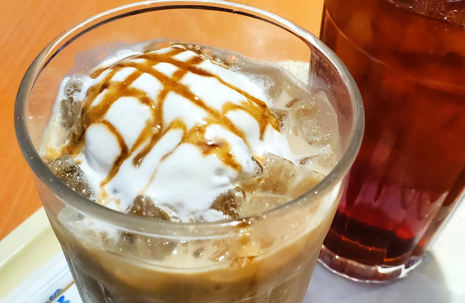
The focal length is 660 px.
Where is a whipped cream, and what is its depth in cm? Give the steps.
Pixel: (174, 130)
Edge pixels: (61, 142), (315, 153)
Size in pixels = √((315 − 61)² + (153 − 142)²) = 254 px
Actual size ≈ 6.1 cm
Depth = focal length × actual size / size in pixels = 660 × 6.1 / 254 = 15.9 cm
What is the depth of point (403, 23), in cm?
16.7
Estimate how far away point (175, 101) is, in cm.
15.8
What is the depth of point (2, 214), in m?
0.232
